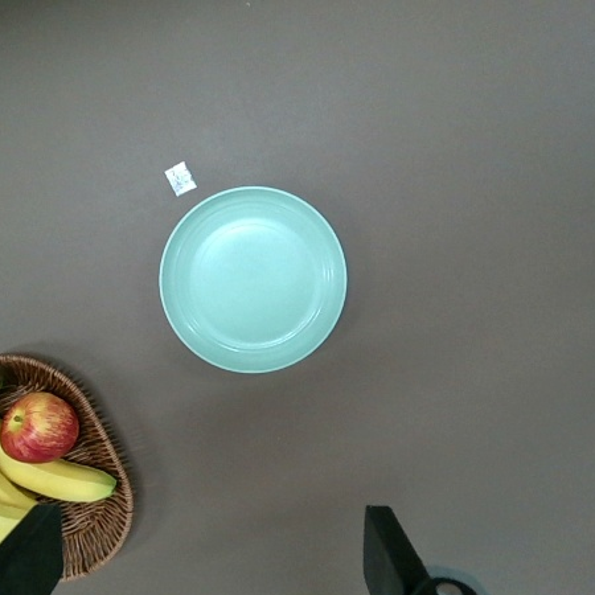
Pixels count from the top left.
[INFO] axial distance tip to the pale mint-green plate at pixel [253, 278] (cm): 40.3
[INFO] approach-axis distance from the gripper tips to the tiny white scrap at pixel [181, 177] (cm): 39.8
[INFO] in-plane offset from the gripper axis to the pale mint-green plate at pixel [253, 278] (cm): 1.6 right, 7.6 up
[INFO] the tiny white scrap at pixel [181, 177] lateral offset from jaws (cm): 6.0 left
